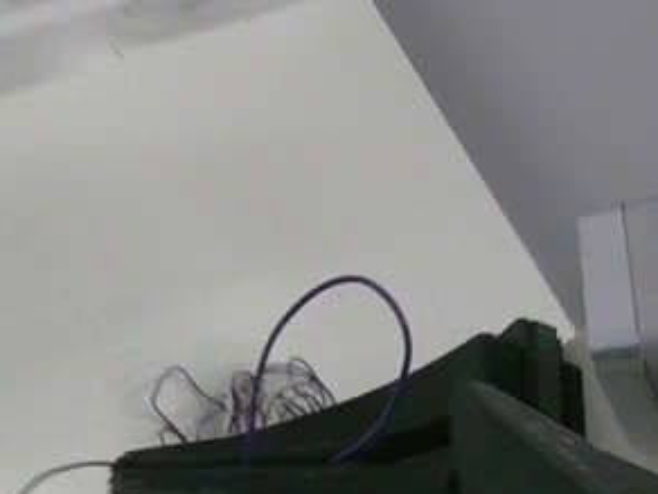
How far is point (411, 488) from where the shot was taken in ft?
0.714

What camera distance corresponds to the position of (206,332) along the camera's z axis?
581 millimetres

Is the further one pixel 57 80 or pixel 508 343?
pixel 57 80

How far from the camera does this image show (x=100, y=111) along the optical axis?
24.09 inches

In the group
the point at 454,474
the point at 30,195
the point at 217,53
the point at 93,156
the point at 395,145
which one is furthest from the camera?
the point at 395,145

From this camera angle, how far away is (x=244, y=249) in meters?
0.630

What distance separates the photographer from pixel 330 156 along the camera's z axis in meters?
0.726

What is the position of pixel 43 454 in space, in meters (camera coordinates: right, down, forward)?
(-0.165, 0.119, 0.481)

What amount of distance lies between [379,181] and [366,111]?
7.0cm

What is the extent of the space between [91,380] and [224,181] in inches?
7.67

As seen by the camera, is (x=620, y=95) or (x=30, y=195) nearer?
(x=30, y=195)

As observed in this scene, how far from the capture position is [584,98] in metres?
0.821

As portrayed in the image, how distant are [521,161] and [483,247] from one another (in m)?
0.133

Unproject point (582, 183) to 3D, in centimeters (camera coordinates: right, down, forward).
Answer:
(22.6, -5.6, 84.8)

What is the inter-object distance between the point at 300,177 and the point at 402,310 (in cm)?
13.0

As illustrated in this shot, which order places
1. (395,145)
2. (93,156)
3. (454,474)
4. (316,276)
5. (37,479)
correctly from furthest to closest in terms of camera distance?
(395,145) → (316,276) → (93,156) → (37,479) → (454,474)

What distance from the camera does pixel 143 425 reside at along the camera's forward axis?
52.5 centimetres

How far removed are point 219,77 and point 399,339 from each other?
0.245 meters

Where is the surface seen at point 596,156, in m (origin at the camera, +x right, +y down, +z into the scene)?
(0.232, -0.079, 0.831)

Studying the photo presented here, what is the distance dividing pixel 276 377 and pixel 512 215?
0.390 meters

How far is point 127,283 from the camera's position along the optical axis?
1.847ft

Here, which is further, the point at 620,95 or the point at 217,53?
the point at 620,95

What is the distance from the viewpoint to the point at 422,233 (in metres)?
0.750
